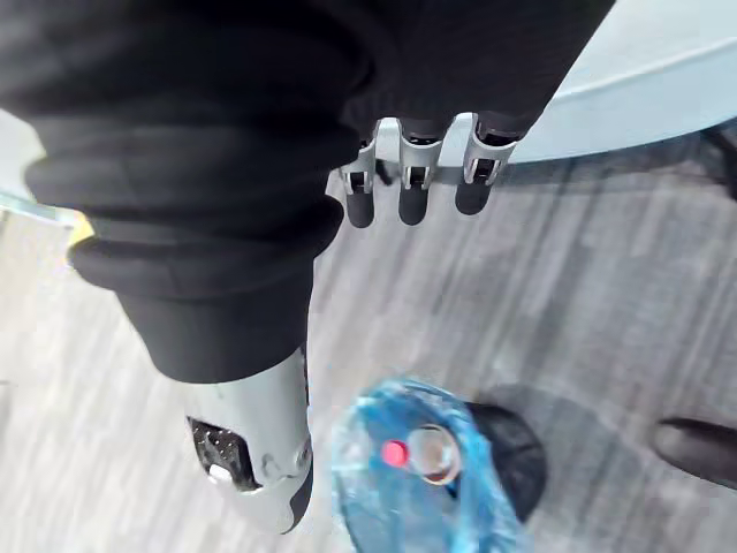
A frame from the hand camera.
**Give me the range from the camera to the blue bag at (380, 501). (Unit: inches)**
17.5

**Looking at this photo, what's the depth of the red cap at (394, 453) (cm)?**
43.6

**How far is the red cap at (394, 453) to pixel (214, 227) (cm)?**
44.7

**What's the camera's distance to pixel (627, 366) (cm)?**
49.0

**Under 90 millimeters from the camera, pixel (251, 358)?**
Yes.

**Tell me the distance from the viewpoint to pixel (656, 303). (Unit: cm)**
48.4

